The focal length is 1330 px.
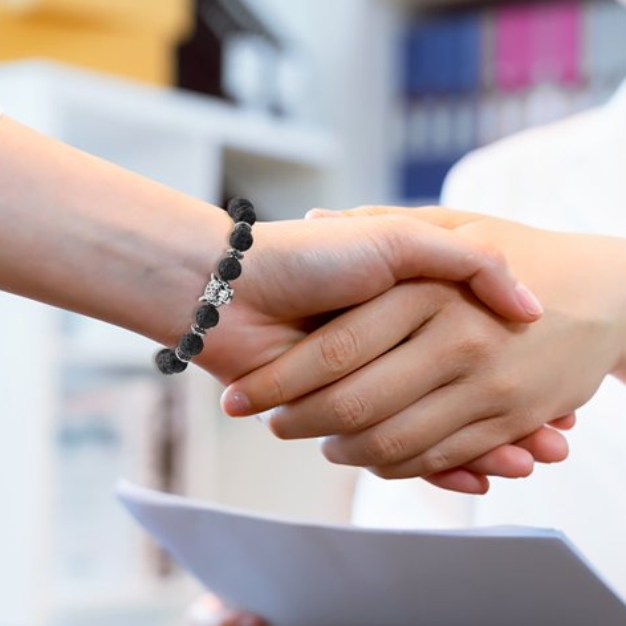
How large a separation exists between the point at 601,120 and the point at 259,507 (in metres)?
1.49

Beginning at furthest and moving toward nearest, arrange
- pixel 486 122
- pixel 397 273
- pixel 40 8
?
pixel 486 122, pixel 40 8, pixel 397 273

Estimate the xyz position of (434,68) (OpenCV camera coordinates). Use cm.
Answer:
(26, -52, 281)

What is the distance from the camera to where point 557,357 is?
2.65ft

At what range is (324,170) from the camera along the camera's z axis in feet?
8.91

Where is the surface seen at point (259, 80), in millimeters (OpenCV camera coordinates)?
(-105, -456, 2600)

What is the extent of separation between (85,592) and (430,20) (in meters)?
1.46

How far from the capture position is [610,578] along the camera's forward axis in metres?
1.16

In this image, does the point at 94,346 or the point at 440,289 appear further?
the point at 94,346

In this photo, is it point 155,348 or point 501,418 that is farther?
point 155,348

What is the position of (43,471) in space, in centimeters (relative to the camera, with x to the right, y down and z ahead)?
(-41, 24, 202)

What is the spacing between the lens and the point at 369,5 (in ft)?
9.41

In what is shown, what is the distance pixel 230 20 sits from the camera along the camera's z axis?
253 cm

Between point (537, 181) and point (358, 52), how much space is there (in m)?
1.57

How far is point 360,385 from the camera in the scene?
0.77 m

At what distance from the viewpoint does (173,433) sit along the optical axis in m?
2.38

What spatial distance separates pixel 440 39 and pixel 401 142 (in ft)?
0.77

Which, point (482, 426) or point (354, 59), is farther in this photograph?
point (354, 59)

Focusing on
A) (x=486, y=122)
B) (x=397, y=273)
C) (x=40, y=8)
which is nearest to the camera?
(x=397, y=273)

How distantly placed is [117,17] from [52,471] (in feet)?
2.49

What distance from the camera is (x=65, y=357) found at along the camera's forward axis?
7.27 feet

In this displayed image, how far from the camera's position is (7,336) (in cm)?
205

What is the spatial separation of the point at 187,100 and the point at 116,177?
1.64 meters
